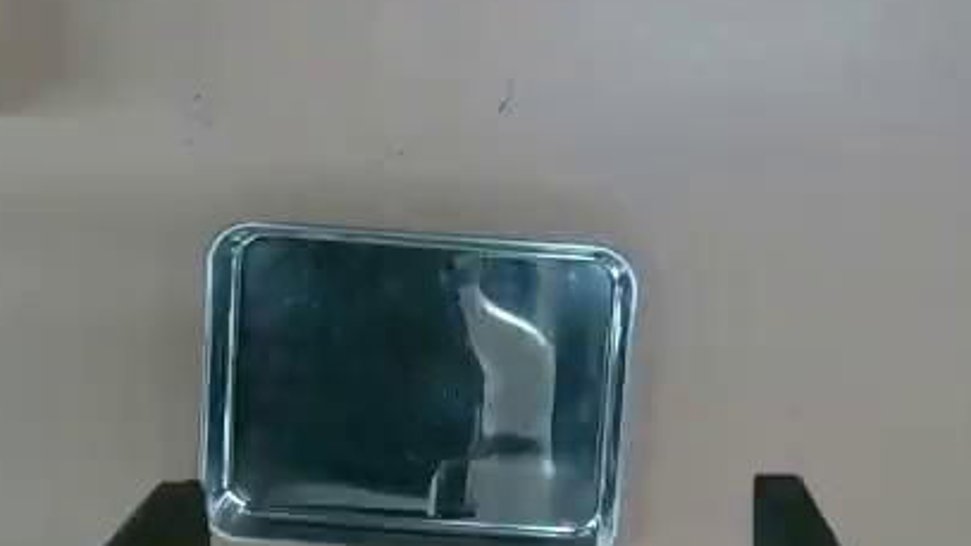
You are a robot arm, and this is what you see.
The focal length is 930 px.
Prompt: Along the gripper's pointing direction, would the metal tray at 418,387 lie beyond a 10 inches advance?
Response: Yes

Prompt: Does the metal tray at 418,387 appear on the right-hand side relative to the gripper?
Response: No

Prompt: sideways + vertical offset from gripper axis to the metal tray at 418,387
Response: 2.7 inches to the left, 5.4 inches down

